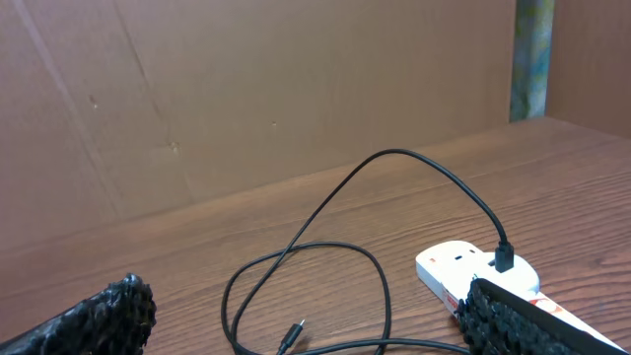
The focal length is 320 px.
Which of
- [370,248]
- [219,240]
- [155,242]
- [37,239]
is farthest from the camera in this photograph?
[37,239]

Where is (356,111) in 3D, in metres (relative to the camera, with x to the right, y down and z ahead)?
(0.082, -0.122, 0.606)

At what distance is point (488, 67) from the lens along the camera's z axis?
0.605m

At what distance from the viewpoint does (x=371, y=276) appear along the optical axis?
353 mm

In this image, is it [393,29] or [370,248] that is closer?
[370,248]

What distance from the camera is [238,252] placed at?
1.465ft

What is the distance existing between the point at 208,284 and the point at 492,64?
0.621 meters

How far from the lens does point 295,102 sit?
1.922 ft

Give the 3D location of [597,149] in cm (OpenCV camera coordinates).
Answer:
(43.8, -4.1, 48.6)

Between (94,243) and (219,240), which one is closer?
(219,240)

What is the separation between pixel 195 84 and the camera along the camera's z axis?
0.555m

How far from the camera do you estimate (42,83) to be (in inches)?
20.69

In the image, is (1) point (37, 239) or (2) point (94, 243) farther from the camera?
(1) point (37, 239)

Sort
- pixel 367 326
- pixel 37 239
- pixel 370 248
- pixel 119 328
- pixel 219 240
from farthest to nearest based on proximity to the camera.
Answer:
pixel 37 239, pixel 219 240, pixel 370 248, pixel 367 326, pixel 119 328

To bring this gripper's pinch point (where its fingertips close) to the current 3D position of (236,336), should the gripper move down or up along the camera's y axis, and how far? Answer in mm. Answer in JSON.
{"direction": "down", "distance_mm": 126}

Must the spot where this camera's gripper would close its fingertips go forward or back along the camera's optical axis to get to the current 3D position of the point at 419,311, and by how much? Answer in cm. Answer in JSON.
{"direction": "forward", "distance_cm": 20.5}

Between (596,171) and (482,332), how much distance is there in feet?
1.625

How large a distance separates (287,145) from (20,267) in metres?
0.511

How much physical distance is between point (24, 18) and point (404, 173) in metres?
0.653

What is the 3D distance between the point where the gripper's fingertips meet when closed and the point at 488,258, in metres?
0.227

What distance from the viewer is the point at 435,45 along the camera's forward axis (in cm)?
57.8

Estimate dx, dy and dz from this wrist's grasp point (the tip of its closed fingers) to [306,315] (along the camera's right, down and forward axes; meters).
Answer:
(-0.007, 0.107, 0.230)

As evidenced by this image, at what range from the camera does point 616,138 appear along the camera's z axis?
504 millimetres

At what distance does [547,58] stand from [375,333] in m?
0.631

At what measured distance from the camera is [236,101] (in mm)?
573

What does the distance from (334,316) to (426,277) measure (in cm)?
9.9

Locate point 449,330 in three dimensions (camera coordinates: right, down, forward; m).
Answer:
(0.118, 0.134, 0.275)
